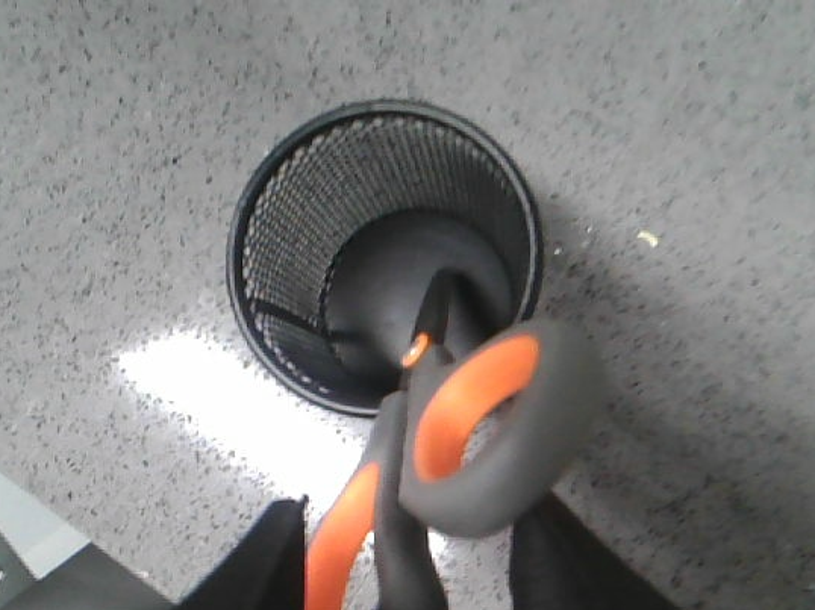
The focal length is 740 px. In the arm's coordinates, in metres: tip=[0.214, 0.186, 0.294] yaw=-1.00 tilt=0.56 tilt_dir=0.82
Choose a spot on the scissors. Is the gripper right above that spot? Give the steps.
Scissors: at (415, 483)
Spot straight below the gripper: (417, 548)
Error right in the picture ≈ 0.003 m
Error up in the picture ≈ 0.010 m
Picture right, in the arm's axes = (cos(yaw), sin(yaw)) = (cos(-1.00), sin(-1.00)) = (0.540, -0.841)
Picture up, in the arm's axes = (-sin(yaw), cos(yaw)) = (0.841, 0.540)
Move = error right × picture right + error up × picture up = 0.003 × (0.540, -0.841) + 0.010 × (0.841, 0.540) = (0.010, 0.003) m
New position = tip + move = (0.214, 0.186) + (0.010, 0.003) = (0.224, 0.189) m
Distance to move = √(0.010² + 0.003²) = 0.010 m
Lined up (within 0.02 m)? 0.010 < 0.02, so yes
